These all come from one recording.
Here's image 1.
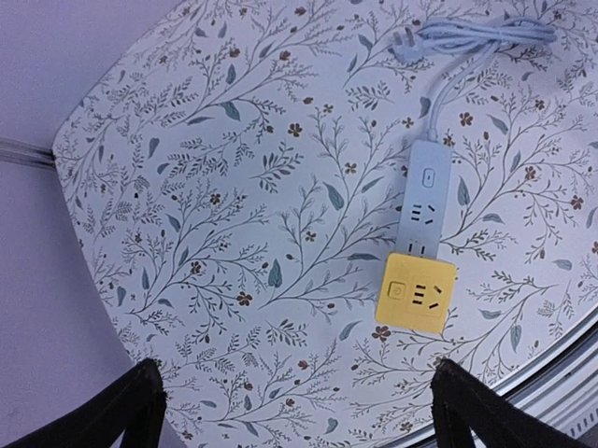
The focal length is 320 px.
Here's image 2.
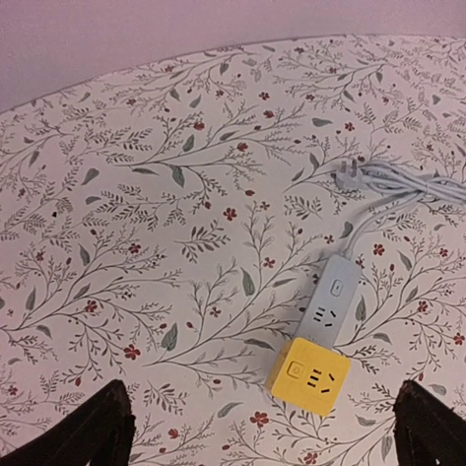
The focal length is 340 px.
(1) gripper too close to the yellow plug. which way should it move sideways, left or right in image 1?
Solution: left
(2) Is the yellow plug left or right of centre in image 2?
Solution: right
